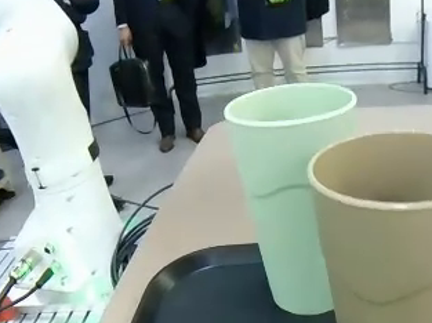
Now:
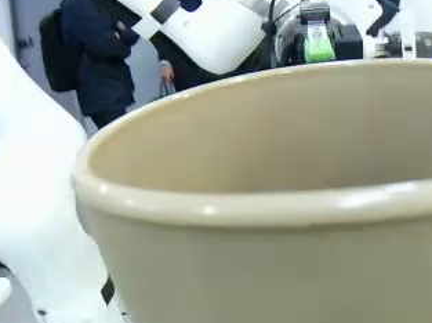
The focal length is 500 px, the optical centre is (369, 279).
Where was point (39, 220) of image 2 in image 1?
[42, 70]
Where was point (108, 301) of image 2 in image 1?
[94, 158]
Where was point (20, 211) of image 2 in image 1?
[27, 61]
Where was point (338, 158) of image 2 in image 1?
out of view
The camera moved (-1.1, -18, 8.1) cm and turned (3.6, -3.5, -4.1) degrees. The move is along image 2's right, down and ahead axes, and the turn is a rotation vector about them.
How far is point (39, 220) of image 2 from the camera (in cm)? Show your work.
Match in image 1: (42, 70)
Lens distortion: too large to triangulate
Estimated depth ≈ 41.0 cm
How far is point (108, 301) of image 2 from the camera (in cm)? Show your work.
Match in image 1: (94, 158)
Lens distortion: too large to triangulate
Estimated depth ≈ 55.8 cm
